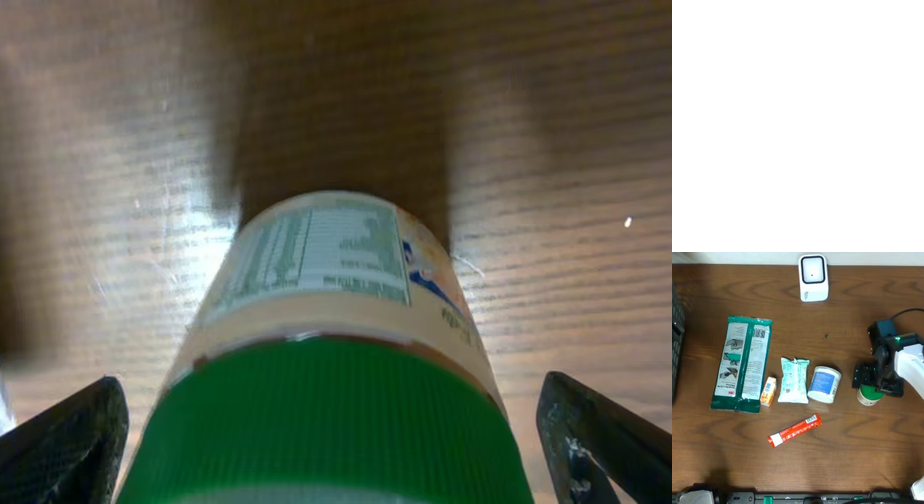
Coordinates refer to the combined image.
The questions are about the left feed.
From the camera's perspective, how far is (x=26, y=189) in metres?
0.125

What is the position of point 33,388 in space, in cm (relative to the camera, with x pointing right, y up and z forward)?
(-11.1, -5.0, 16.3)

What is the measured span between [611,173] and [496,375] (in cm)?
7.3

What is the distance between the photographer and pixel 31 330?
0.490 ft

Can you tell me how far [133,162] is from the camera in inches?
4.72

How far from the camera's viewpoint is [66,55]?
0.352 ft

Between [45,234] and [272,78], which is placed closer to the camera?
[272,78]

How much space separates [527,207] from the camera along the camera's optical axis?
0.123m

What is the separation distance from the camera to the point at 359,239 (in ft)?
0.311

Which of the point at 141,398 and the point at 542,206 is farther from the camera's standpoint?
the point at 542,206

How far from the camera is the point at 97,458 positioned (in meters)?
0.070

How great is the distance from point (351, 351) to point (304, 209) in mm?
51

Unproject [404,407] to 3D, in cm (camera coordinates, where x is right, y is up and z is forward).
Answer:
(0.9, -2.1, 6.2)

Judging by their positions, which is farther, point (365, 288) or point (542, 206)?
point (542, 206)

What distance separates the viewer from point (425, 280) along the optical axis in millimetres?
92

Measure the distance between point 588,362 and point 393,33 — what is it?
4.67 inches

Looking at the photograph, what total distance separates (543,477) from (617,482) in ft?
0.078
